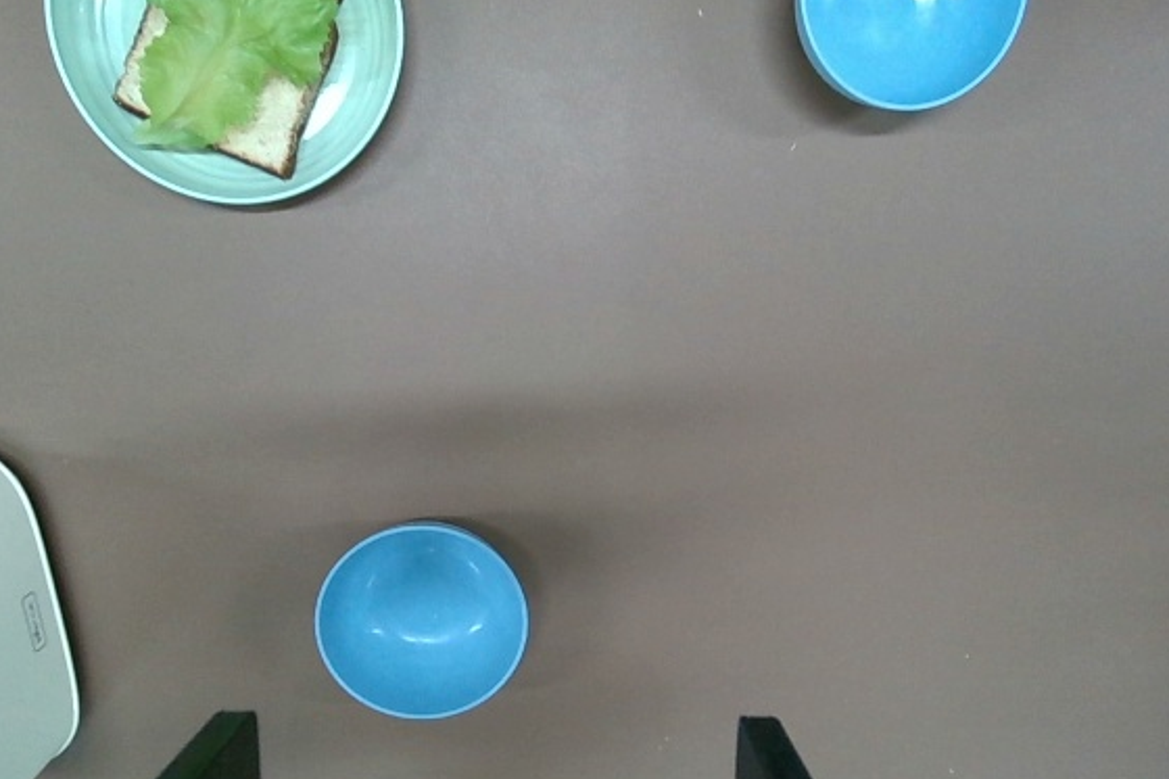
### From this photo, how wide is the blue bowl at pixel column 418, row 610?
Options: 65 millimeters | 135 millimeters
135 millimeters

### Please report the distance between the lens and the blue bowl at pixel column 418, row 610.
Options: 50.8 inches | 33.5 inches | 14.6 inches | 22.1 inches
22.1 inches

